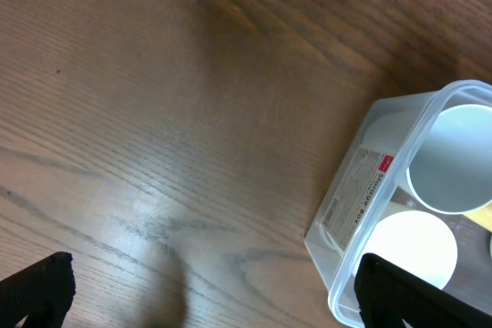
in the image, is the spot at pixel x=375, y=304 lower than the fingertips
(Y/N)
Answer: Y.
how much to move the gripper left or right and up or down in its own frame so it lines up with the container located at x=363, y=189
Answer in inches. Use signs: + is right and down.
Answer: [+4.6, +1.7]
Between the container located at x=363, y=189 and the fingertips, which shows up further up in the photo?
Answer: The container located at x=363, y=189.
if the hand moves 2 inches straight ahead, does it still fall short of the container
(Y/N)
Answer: Y.
